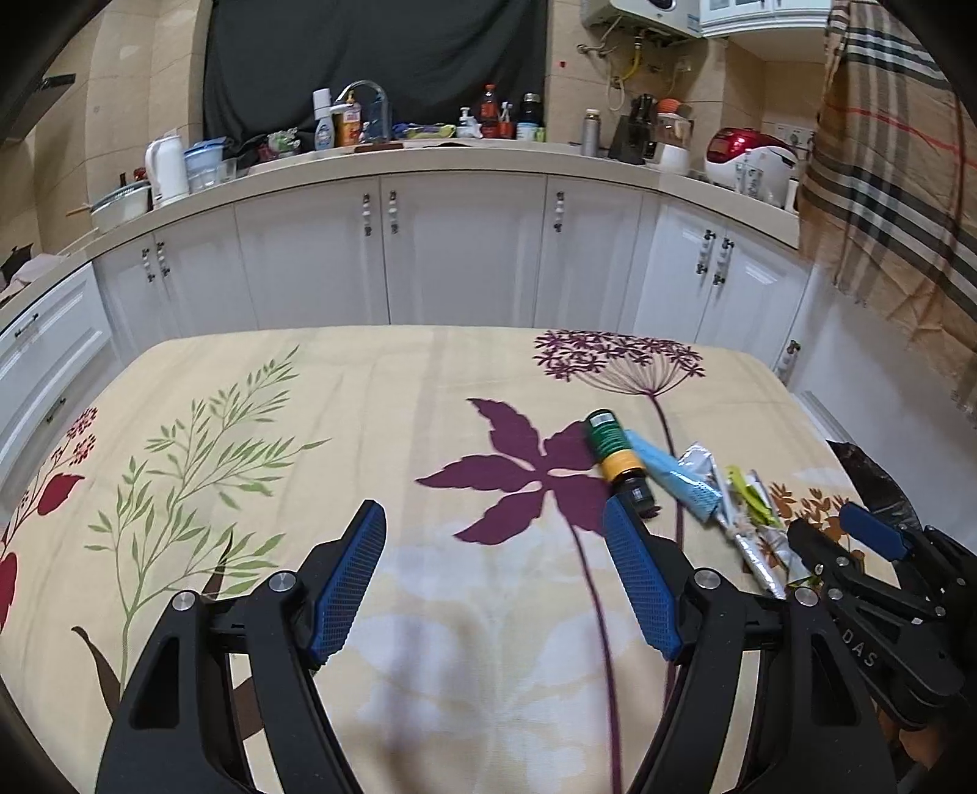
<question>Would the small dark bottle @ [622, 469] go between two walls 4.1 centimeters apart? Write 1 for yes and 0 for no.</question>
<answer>1</answer>
